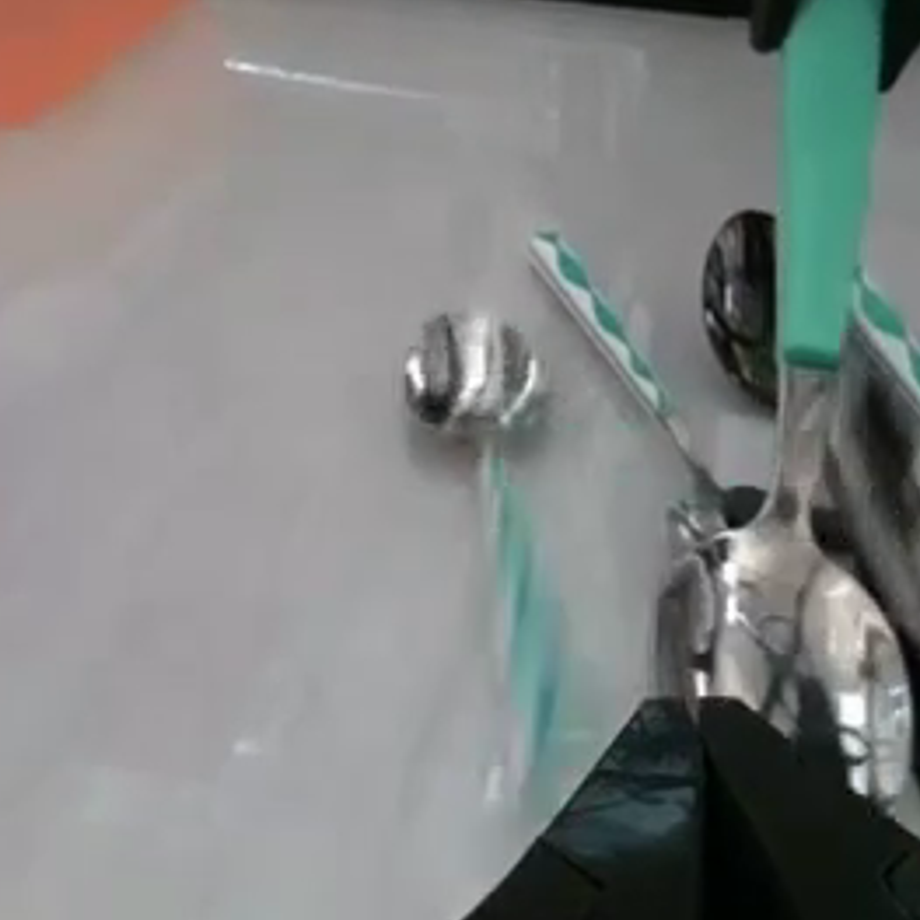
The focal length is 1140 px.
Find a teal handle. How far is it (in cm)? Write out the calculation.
Location: (827, 124)
Edges: (783, 145), (870, 151)
Apparent size = √((870 - 783)² + (151 - 145)²) = 87 px
Physical size ≈ 1.5 cm
Distance from the camera = focal length · physical size / apparent size = 1140 · 1.5 / 87 = 19.7 cm
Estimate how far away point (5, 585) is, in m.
0.28
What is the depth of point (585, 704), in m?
0.26
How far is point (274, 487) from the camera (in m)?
0.31
